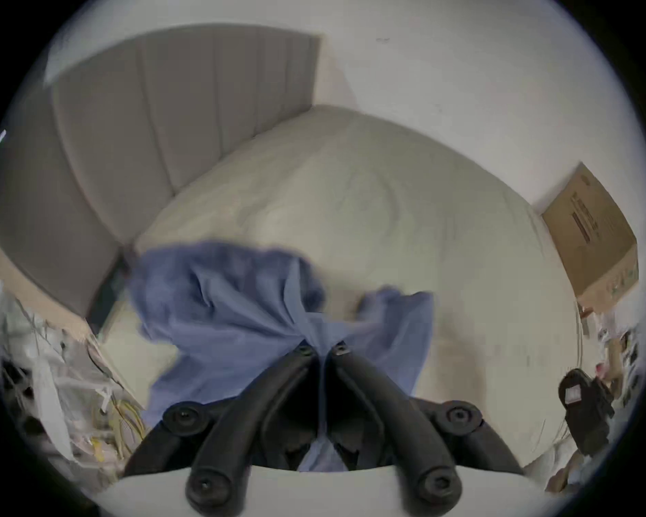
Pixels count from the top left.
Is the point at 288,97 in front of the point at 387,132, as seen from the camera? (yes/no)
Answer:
yes
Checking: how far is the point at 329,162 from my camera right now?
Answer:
It's roughly 44.9 cm from the lens.
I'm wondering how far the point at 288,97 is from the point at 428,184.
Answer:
Estimated: 57.3 cm.
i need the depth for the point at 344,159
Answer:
46.5 cm, roughly.
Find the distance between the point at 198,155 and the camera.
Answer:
I'd estimate 34.0 cm.
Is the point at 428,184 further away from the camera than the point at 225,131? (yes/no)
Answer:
yes
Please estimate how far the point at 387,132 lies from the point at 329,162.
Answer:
Best guess: 43.0 cm.
